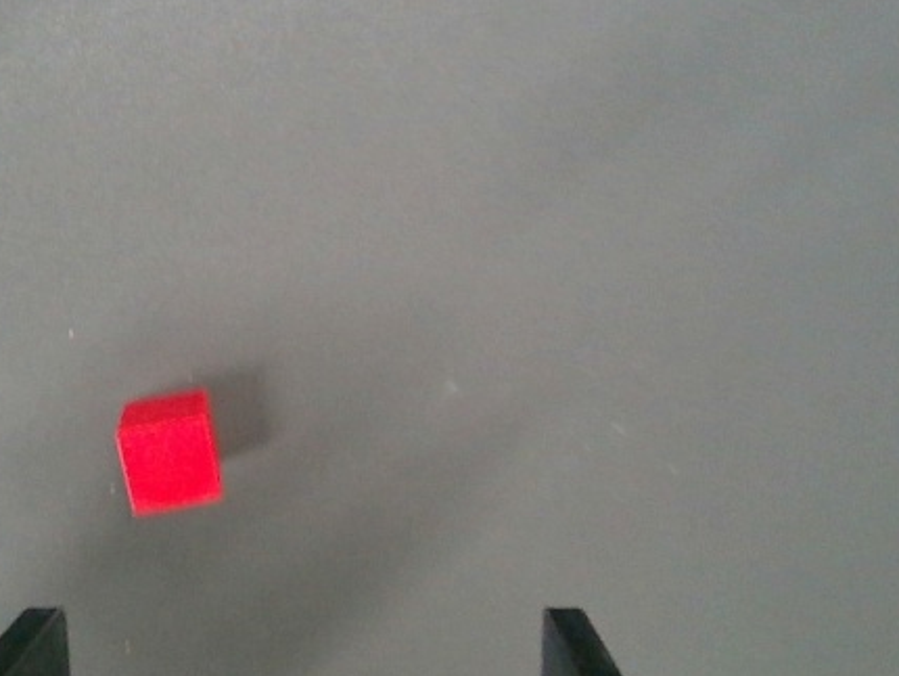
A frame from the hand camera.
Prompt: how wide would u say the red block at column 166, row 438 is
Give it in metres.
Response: 0.035m

